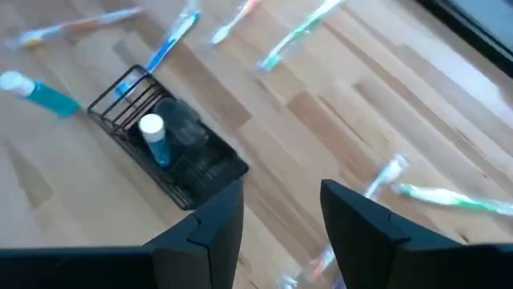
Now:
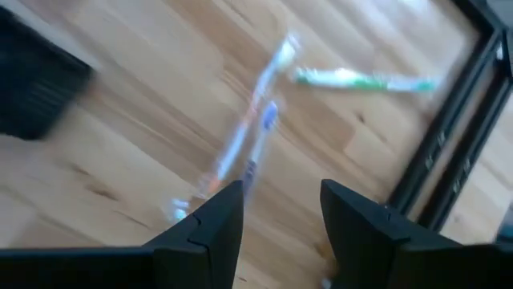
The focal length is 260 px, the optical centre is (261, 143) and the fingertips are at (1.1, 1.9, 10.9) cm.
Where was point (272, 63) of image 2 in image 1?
[379, 176]
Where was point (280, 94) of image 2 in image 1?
[384, 202]
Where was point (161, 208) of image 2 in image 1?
[276, 280]
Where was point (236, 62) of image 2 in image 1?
[350, 173]
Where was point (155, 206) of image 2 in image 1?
[271, 278]
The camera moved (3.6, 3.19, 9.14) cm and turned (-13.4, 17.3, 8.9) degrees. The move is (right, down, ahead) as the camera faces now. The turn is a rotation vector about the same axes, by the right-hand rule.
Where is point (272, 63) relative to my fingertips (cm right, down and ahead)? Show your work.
Same point in image 1: (379, 176)
Lens distortion: small
Corrected for the turn = (379, 176) rotated by (13.4, -17.3, -8.9) degrees = (292, 103)
Parallax in y = 103 - 63 = 40 px
Pixels from centre = 103 - 143 = -40 px
Depth = (focal length * move down - pixels from centre * move ahead) / parallax = (260 * 3.19 - (-40) * 9.14) / 40 = (829.4 - (-365.6)) / 40 = 1195 / 40 = 29.9 cm
Right of the camera = (x - centre x) * depth / focal length = (272 - 261) * 29.9 / 260 = 1.3 cm
Down from the camera = (y - centre y) * depth / focal length = (63 - 143) * 29.9 / 260 = -9.2 cm
Offset = (right, down, depth) - fingertips = (1.3, -9.2, 29.9) - (1.1, 1.9, 10.9) = (0.2, -11.1, 19.0) cm
Between the fingers? no
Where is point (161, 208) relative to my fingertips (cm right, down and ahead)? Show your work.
Same point in image 1: (276, 280)
Lens distortion: small
Corrected for the turn = (276, 280) rotated by (13.4, -17.3, -8.9) degrees = (214, 213)
Parallax in x = 214 - 161 = 53 px
Pixels from centre = 214 - 261 = -47 px
Depth = (focal length * move right - pixels from centre * move ahead) / parallax = (260 * 3.6 - (-47) * 9.14) / 53 = (936 - (-429.58)) / 53 = 1365.58 / 53 = 25.8 cm
Right of the camera = (x - centre x) * depth / focal length = (161 - 261) * 25.8 / 260 = -9.9 cm
Down from the camera = (y - centre y) * depth / focal length = (208 - 143) * 25.8 / 260 = 6.5 cm
Offset = (right, down, depth) - fingertips = (-9.9, 6.5, 25.8) - (1.1, 1.9, 10.9) = (-11.0, 4.6, 14.9) cm
Between the fingers? no
